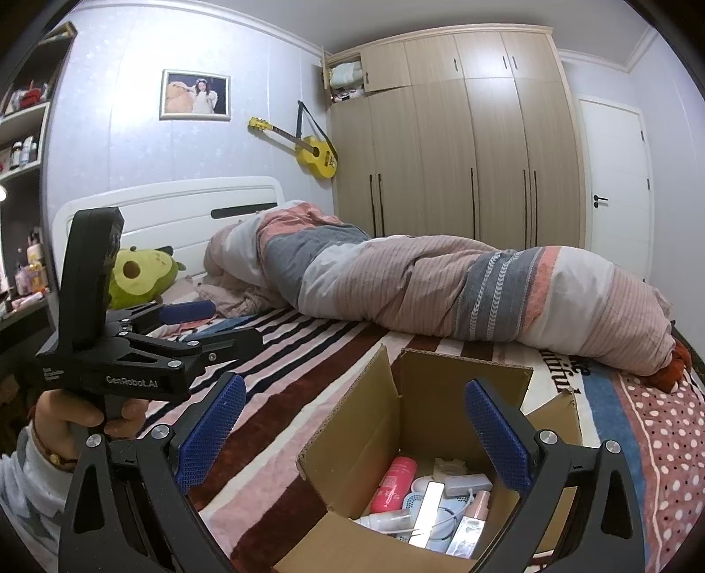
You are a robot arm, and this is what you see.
Quick one: depth of the surface at (219, 170)? 1.4 m.
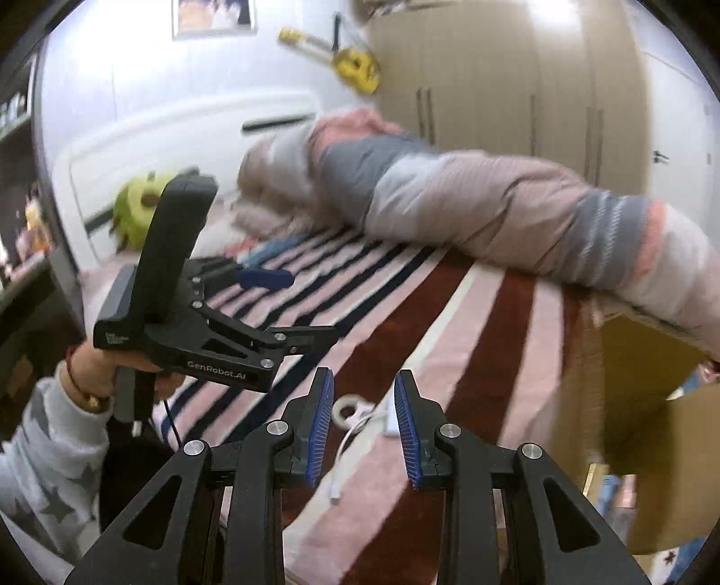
Quick one: depth of the surface at (406, 321)? 0.4 m.
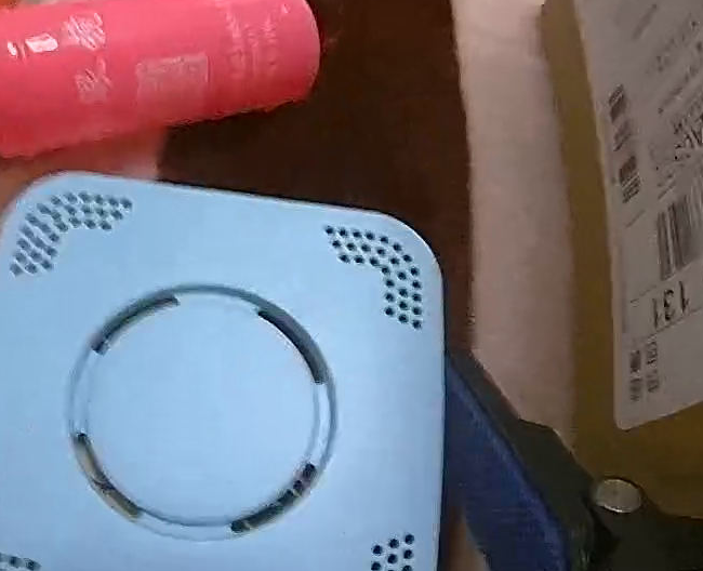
Quick one: depth of the surface at (460, 93)? 0.2 m.
